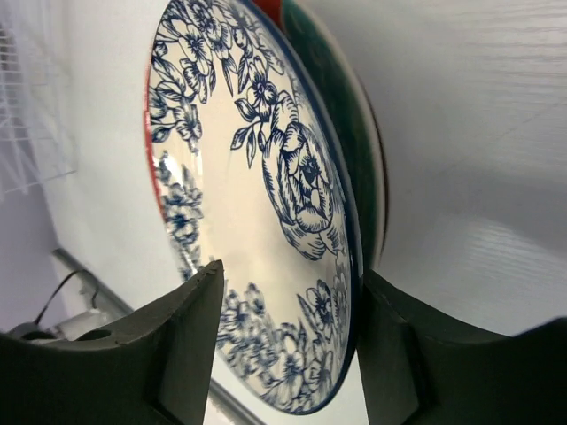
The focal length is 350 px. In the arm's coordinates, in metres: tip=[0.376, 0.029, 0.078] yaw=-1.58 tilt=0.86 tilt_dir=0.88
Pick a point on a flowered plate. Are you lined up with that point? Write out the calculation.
Flowered plate: pixel (249, 168)
Where the gripper would land if lowered vertically: (309, 255)
Gap right in the image: about -0.048 m
Gap up in the image: about 0.033 m
Image right, in the arm's axes = (cos(yaw), sin(yaw)) = (cos(-1.58), sin(-1.58)) = (-0.009, -1.000)
Image up, in the arm's axes = (-sin(yaw), cos(yaw)) = (1.000, -0.009)
Move = gap right * image right + gap up * image up = -0.048 * (-0.009, -1.000) + 0.033 * (1.000, -0.009) = (0.033, 0.048) m
Goal = tip + move = (0.376, 0.029) + (0.033, 0.048) = (0.409, 0.077) m
Distance to move = sqrt(0.033^2 + 0.048^2) = 0.058 m
Lined up (within 0.02 m)? 0.058 >= 0.02, so no
